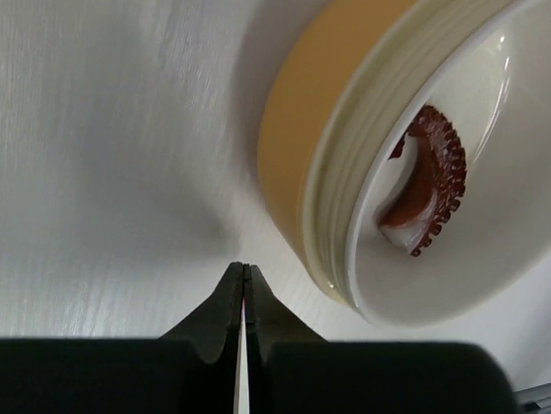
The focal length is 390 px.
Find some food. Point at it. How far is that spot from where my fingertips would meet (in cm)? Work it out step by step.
Where the fingertips would meet: at (245, 274), depth ≈ 14.9 cm
Food: at (428, 200), depth ≈ 14.3 cm
Ahead = object depth − fingertip depth = 14.3 − 14.9 = -0.6 cm
Right of the fingertips ≈ 6.8 cm
Down from the fingertips ≈ -2.8 cm
Straight-line distance = √(ahead² + right² + down²) = √((-0.6)² + 6.8² + (-2.8)²) = 7.4 cm
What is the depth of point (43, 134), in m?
0.105
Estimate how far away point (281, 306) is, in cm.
9.9
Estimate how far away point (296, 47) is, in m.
0.118
